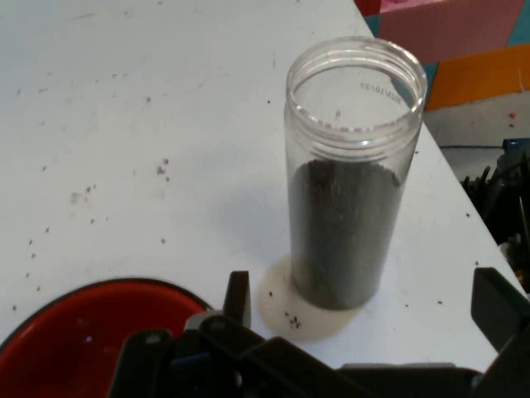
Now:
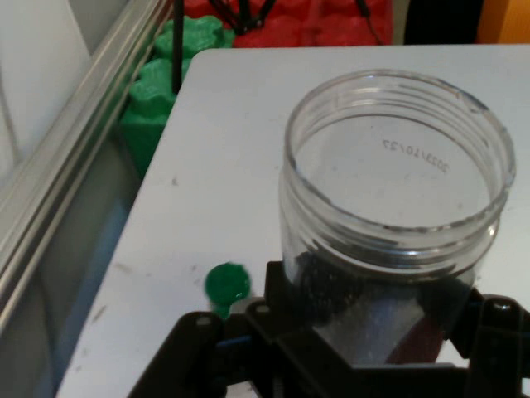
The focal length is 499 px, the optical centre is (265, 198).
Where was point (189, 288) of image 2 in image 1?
out of view
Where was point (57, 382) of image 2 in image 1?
out of view
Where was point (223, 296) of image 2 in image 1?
out of view
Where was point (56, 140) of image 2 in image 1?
out of view
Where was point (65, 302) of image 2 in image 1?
out of view
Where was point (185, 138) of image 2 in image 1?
out of view
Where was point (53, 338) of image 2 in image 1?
out of view
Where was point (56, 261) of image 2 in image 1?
out of view
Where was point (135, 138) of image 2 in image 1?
out of view
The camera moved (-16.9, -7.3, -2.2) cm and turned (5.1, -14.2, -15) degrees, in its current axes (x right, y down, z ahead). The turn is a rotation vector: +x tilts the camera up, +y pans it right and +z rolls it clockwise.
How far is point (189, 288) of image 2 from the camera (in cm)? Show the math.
Match in image 1: out of view, so can't triangulate
Estimated depth: about 49.6 cm
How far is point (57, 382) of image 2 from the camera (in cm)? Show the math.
Match in image 1: out of view, so can't triangulate
Estimated depth: about 78.4 cm
